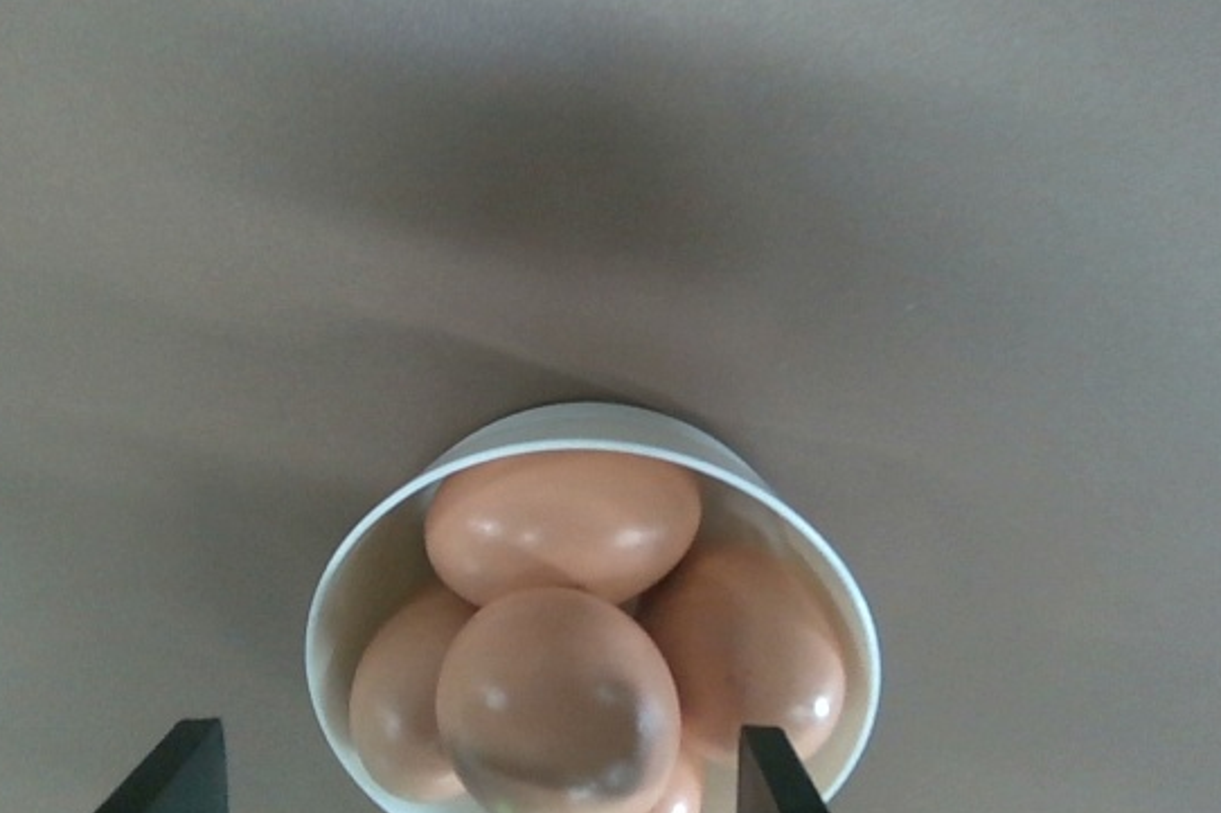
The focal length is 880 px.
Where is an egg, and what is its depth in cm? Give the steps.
Pixel: (600, 525)
Endpoints: (426, 526), (697, 526)
Span in pixels = 697 − 426 = 271 px
Real span ≈ 5.5 cm
Depth = focal length × real span ÷ span in pixels = 880 × 5.5 ÷ 271 = 17.9 cm
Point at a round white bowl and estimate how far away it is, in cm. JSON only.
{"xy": [375, 570], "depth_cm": 18.7}
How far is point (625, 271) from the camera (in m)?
0.188
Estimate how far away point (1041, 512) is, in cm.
20.4
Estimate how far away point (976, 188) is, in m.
0.176
